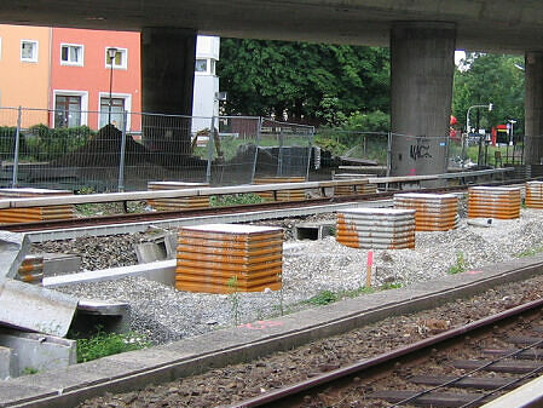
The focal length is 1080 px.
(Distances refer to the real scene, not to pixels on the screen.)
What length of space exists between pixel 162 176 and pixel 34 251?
15.5 metres

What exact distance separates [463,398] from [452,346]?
2371 mm

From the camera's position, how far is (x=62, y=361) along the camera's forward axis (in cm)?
1065

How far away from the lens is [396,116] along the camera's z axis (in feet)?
131

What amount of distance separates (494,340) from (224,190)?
497 inches

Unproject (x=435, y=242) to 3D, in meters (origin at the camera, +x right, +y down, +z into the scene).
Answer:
(3.47, 0.82, 22.55)

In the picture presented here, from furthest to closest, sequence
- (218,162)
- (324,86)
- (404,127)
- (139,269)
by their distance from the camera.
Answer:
(324,86) → (404,127) → (218,162) → (139,269)

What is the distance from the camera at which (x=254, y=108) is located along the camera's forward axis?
76323 mm

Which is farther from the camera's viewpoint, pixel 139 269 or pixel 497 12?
pixel 497 12

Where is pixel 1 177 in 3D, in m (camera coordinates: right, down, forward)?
(-6.59, -0.65, 27.37)

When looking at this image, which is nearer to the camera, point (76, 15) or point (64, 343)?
point (64, 343)

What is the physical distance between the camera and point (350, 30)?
44.3 meters

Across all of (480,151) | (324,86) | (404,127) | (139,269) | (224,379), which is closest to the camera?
(224,379)

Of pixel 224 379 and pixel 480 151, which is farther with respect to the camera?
pixel 480 151

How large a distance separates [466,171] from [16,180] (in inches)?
778

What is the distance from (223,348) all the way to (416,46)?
3058 centimetres

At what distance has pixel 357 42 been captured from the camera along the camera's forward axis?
51210 mm

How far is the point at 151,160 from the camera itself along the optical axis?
3244 cm

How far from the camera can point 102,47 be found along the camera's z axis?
2719 inches

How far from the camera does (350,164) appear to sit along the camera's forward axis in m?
45.3

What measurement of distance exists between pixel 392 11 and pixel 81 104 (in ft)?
117

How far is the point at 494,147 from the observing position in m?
62.3

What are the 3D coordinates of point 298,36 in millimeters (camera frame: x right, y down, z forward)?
(1215, -7507, 48630)
